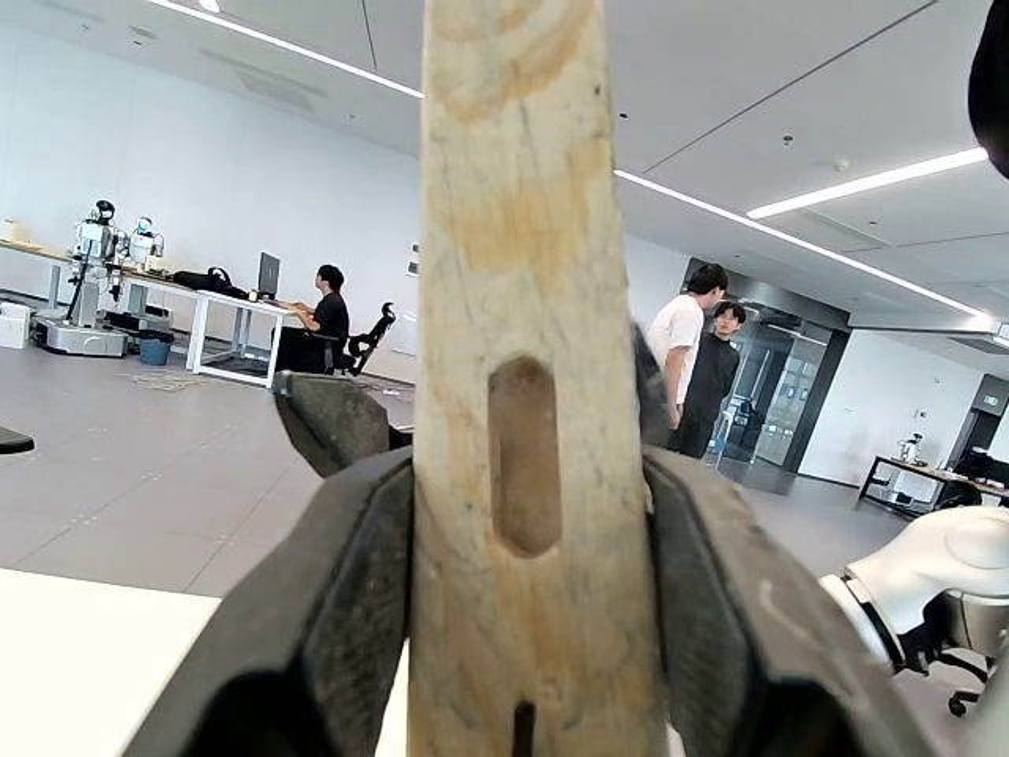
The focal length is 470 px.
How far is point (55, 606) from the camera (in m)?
0.420
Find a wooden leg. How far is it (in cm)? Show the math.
Pixel: (533, 645)
Endpoints: (420, 378), (632, 378)
Size in pixels = 632 - 420 = 212 px
Real size ≈ 3.7 cm
Distance = focal length × real size / size in pixels = 470 × 3.7 / 212 = 8.2 cm
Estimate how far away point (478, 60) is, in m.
0.092
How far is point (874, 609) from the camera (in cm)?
30.9
